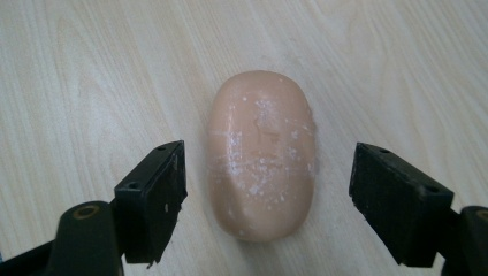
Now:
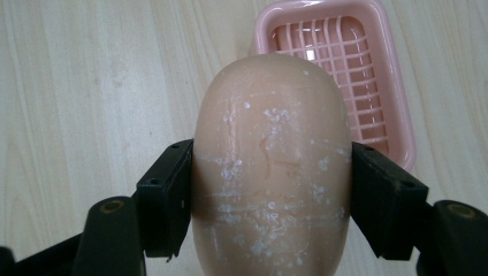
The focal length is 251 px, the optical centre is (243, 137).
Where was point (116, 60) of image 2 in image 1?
out of view
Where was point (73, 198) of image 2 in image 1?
[124, 12]
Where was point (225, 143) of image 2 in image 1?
moved
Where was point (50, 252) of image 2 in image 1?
on the gripper
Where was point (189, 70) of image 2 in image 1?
out of view
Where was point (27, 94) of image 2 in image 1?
out of view
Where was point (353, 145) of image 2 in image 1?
on the gripper
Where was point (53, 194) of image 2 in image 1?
[101, 12]
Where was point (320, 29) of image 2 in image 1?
out of view
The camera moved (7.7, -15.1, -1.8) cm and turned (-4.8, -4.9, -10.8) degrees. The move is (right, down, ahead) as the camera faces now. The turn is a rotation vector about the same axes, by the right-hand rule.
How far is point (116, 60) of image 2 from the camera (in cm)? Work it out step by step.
Same point in image 1: out of view, so can't triangulate
Estimated depth ≈ 18.8 cm
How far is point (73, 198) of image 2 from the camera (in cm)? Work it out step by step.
Same point in image 1: (124, 12)
Lens distortion: small
With the camera's turn undone = (124, 12) rotated by (4.8, 4.9, 10.8) degrees = (172, -30)
Disparity in y = -30 - 198 = -228 px
Pixels from centre = -30 - 137 = -167 px
Depth = (focal length × move down - pixels from centre × move ahead) / disparity = (251 × (-15.1) - (-167) × (-1.8)) / (-228) = (-3790.1 - 300.6) / (-228) = -4090.7 / (-228) = 17.9 cm
